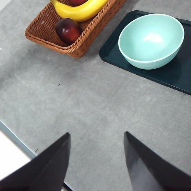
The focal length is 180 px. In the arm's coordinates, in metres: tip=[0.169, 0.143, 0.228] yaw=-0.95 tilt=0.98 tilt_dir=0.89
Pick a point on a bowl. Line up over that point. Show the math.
Bowl: at (151, 39)
Going straight down, the gripper lands at: (143, 178)
Gap right in the image: about 0.059 m
Gap up in the image: about 0.273 m
Image right, in the arm's axes = (cos(yaw), sin(yaw)) = (cos(-0.95), sin(-0.95)) = (0.582, -0.813)
Image up, in the arm's axes = (-sin(yaw), cos(yaw)) = (0.813, 0.582)
Move = gap right * image right + gap up * image up = 0.059 * (0.582, -0.813) + 0.273 * (0.813, 0.582) = (0.256, 0.111) m
New position = tip + move = (0.169, 0.143) + (0.256, 0.111) = (0.425, 0.254) m
Length of the move = sqrt(0.256^2 + 0.111^2) = 0.279 m
Already lined up (within 0.02 m)? 0.279 >= 0.02, so no
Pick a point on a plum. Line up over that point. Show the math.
Plum: at (68, 31)
Going straight down, the gripper lands at: (143, 178)
Gap right in the image: about -0.124 m
Gap up in the image: about 0.321 m
Image right, in the arm's axes = (cos(yaw), sin(yaw)) = (cos(-0.95), sin(-0.95)) = (0.582, -0.813)
Image up, in the arm's axes = (-sin(yaw), cos(yaw)) = (0.813, 0.582)
Move = gap right * image right + gap up * image up = -0.124 * (0.582, -0.813) + 0.321 * (0.813, 0.582) = (0.189, 0.288) m
New position = tip + move = (0.169, 0.143) + (0.189, 0.288) = (0.358, 0.431) m
Length of the move = sqrt(0.189^2 + 0.288^2) = 0.344 m
Already lined up (within 0.02 m)? 0.344 >= 0.02, so no
